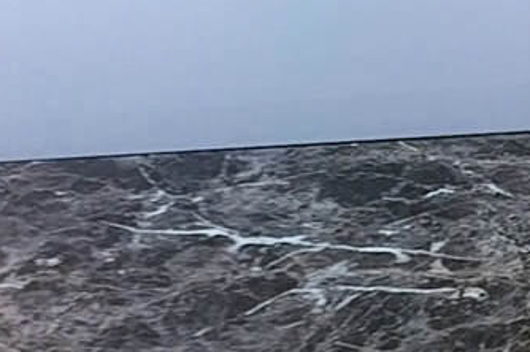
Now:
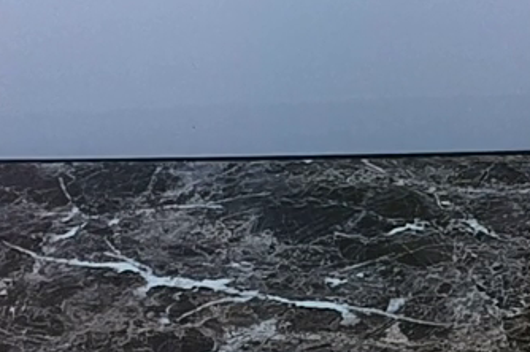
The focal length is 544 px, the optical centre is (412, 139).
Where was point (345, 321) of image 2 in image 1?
[399, 260]
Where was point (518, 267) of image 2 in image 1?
[528, 217]
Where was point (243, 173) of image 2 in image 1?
[301, 156]
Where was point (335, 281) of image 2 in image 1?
[388, 232]
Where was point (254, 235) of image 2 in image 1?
[319, 202]
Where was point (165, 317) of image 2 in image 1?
[256, 266]
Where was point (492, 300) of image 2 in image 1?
[510, 241]
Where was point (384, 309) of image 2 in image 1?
[428, 250]
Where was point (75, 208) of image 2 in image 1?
[160, 191]
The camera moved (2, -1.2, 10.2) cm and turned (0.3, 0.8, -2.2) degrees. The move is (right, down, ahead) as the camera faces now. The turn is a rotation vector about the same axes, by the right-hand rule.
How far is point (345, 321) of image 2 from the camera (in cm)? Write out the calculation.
In image 1: (399, 260)
Lens distortion: too large to triangulate
Depth by eye ≈ 29.8 cm
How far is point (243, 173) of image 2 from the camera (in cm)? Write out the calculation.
In image 1: (301, 156)
Lens distortion: too large to triangulate
Depth by eye ≈ 42.5 cm
